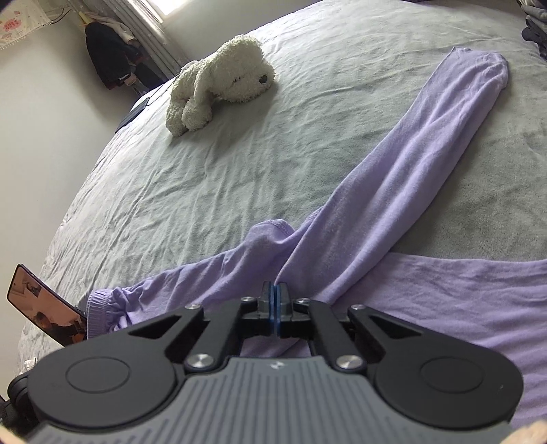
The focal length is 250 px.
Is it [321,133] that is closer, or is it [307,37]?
[321,133]

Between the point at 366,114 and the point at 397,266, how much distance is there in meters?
0.18

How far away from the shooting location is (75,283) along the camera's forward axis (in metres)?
0.41

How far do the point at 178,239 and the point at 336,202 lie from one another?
193 mm

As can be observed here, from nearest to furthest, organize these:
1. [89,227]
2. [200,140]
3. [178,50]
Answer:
1. [200,140]
2. [89,227]
3. [178,50]

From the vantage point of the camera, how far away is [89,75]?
1.54m

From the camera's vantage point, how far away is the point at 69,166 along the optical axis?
139.0 cm

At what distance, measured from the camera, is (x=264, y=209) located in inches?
9.61

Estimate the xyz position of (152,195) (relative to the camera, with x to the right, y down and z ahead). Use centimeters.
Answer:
(-20.8, -5.4, 39.7)

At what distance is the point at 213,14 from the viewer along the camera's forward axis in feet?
5.41

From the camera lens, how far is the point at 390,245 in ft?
0.52

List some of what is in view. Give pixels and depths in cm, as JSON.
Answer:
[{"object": "ribbed cuff", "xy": [99, 307], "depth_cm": 21.0}, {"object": "grey bed sheet", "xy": [171, 191], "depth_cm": 36.8}]

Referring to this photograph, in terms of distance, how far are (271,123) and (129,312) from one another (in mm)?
297

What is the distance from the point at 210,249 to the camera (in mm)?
248

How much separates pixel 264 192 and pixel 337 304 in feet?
0.48

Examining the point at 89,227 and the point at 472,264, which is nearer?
the point at 472,264

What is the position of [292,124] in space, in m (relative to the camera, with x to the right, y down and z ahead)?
(0.022, -0.133, 0.310)

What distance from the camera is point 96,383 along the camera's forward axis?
0.126 ft
